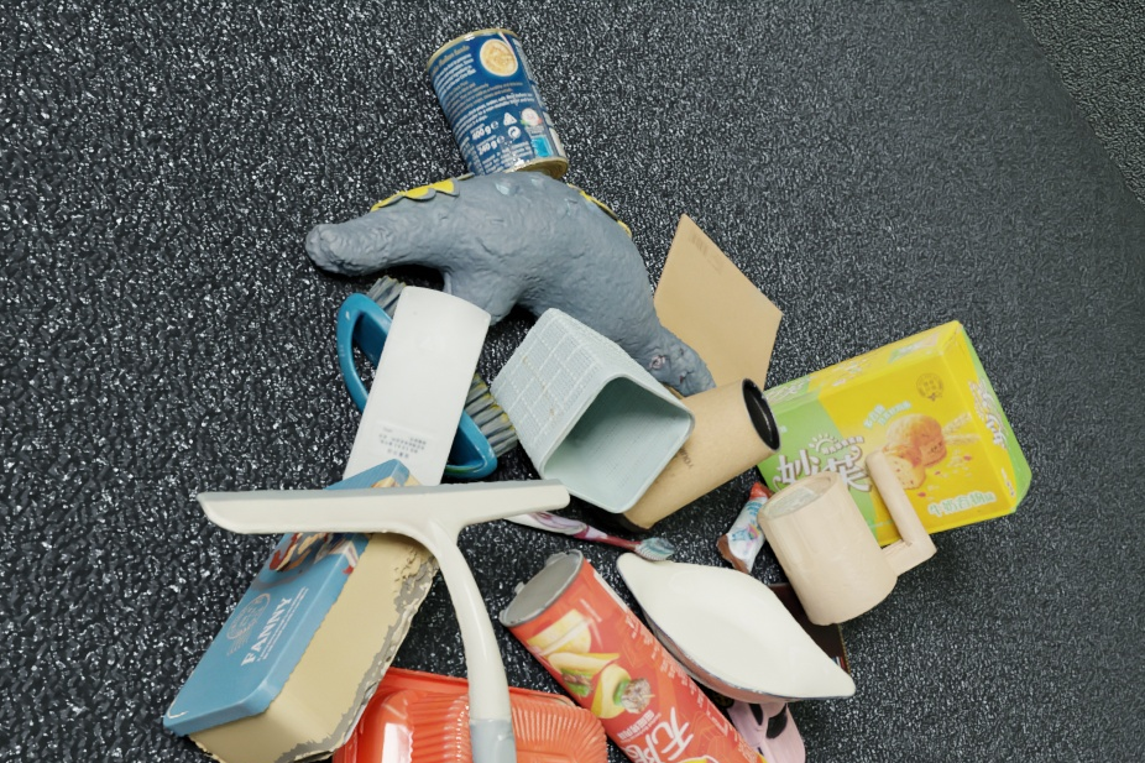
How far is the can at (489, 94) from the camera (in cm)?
86.9
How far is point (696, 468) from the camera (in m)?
0.80
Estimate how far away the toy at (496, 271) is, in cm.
83.7
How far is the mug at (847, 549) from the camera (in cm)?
95.6
